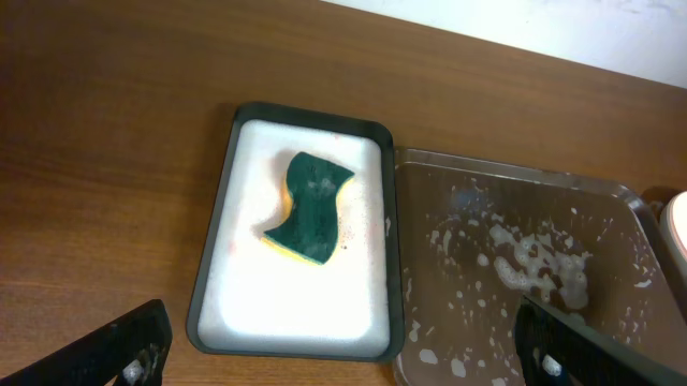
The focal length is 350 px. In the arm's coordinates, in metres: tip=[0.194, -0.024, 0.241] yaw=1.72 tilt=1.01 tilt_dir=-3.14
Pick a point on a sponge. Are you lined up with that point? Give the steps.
Sponge: pixel (309, 207)
Where the gripper would land if it went straight down: (277, 373)
Error right in the picture ≈ 0.015 m
Error up in the picture ≈ 0.152 m
Picture right, in the arm's axes = (cos(yaw), sin(yaw)) = (cos(1.72), sin(1.72)) = (-0.149, 0.989)
Picture up, in the arm's axes = (-sin(yaw), cos(yaw)) = (-0.989, -0.149)
Move = error right * picture right + error up * picture up = 0.015 * (-0.149, 0.989) + 0.152 * (-0.989, -0.149) = (-0.153, -0.008) m
Goal = tip + move = (0.194, -0.024) + (-0.153, -0.008) = (0.041, -0.032) m
Distance to move = sqrt((-0.153)^2 + (-0.008)^2) = 0.153 m
Lined up (within 0.02 m)? 0.153 >= 0.02, so no
